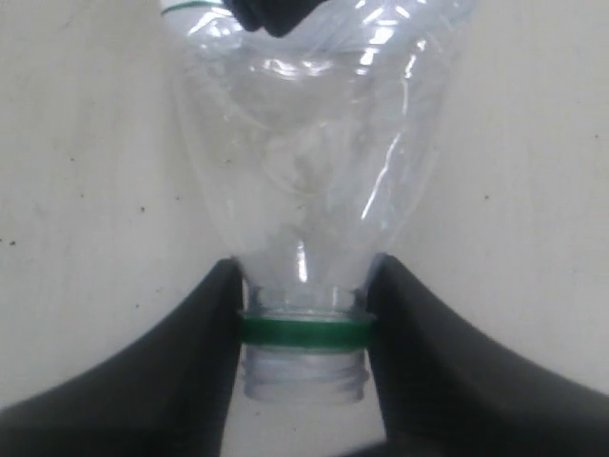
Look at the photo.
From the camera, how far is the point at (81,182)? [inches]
5.8in
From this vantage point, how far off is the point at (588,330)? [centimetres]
13.8cm
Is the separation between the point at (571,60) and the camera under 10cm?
No
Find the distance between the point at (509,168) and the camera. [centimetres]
14.6cm
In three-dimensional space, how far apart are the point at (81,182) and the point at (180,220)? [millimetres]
33mm
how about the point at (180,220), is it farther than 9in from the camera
No
